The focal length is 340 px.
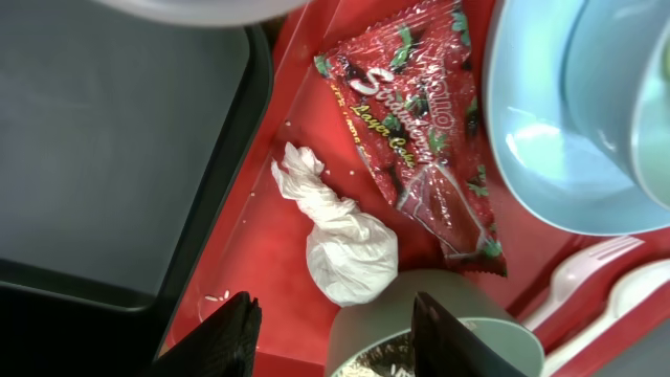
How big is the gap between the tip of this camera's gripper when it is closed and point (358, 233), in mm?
56

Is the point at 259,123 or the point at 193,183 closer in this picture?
the point at 259,123

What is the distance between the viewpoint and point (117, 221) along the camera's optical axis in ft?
0.51

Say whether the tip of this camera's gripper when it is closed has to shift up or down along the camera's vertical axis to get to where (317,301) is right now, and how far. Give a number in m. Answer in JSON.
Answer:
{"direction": "down", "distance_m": 0.031}

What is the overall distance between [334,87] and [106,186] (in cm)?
10.7

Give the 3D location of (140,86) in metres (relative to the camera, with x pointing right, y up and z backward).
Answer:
(-0.074, 0.039, -0.127)

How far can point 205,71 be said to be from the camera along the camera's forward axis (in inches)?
5.03

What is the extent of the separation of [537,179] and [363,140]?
0.302 feet

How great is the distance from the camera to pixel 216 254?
16.9 cm

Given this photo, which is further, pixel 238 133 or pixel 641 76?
pixel 238 133

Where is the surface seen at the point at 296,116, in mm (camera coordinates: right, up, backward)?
(-16, 30, -141)

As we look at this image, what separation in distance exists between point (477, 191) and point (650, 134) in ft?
0.29

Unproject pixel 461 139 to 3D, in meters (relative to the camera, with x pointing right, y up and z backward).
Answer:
(0.053, 0.021, -0.144)

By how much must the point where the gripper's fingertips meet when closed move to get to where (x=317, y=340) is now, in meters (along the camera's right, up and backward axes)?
(-0.011, -0.062, -0.120)

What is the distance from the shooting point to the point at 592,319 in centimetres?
23.3

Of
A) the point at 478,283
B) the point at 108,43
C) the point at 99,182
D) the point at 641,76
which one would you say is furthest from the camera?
the point at 478,283

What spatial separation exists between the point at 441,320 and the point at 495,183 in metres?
0.12

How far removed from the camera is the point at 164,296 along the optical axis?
175 mm

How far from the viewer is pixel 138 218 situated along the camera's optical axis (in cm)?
15.5

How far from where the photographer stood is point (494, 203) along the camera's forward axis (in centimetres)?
17.7

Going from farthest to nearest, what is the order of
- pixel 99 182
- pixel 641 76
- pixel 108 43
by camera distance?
pixel 99 182
pixel 108 43
pixel 641 76

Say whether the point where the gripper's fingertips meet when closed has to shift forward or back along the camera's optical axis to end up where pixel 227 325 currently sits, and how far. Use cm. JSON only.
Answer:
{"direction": "back", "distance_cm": 2.2}

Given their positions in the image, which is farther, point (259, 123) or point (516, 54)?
point (516, 54)

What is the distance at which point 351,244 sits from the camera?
0.15 metres

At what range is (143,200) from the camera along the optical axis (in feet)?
0.50

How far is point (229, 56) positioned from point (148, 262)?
110 millimetres

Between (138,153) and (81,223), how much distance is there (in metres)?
0.05
